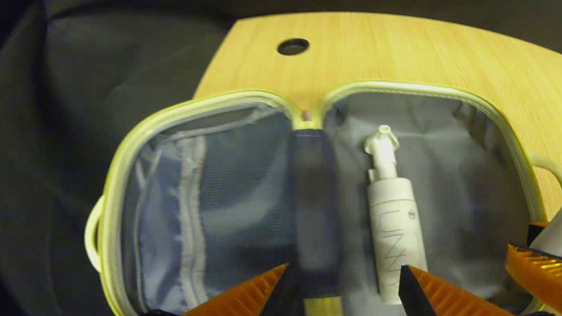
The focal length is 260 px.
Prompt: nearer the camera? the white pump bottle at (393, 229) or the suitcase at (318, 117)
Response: the white pump bottle

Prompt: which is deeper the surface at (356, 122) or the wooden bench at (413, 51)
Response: the wooden bench at (413, 51)

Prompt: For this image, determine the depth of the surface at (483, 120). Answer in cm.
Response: 21.5 centimeters

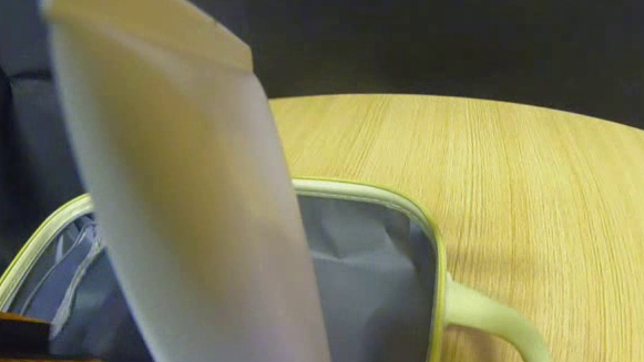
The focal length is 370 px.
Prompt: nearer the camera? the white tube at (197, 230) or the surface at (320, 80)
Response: the white tube at (197, 230)

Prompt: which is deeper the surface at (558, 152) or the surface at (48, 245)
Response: the surface at (558, 152)

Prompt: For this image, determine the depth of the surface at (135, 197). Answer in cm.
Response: 6.2 centimeters

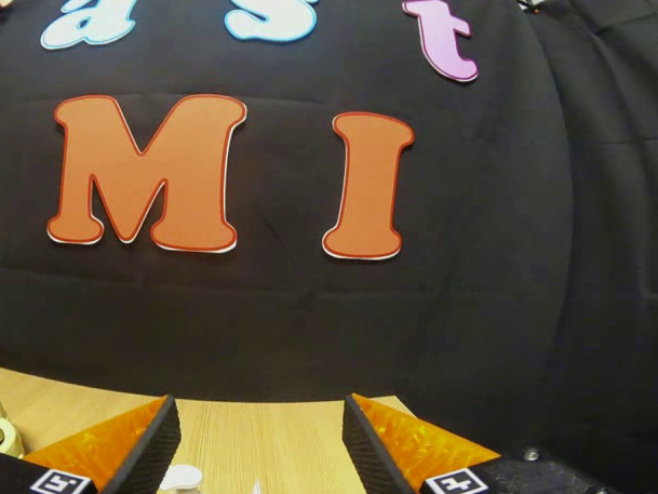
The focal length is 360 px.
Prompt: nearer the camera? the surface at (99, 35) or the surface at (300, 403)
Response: the surface at (99, 35)

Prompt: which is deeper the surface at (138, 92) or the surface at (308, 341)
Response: the surface at (308, 341)

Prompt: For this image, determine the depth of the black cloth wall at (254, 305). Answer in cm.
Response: 61.7 centimeters

